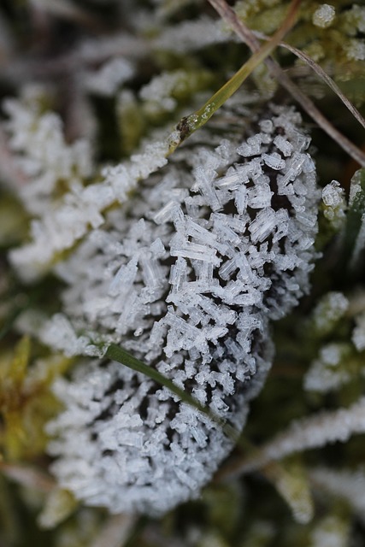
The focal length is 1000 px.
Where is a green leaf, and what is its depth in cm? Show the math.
Location: (167, 383)
Edge pixels: (108, 347), (238, 434)
Apparent size = √((238 - 108)² + (434 - 347)²) = 156 px
Actual size ≈ 1.2 cm
Depth = focal length · actual size / apparent size = 1000 · 1.2 / 156 = 7.7 cm
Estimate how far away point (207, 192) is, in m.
0.08
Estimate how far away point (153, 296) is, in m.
0.08
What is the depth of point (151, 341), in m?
0.08
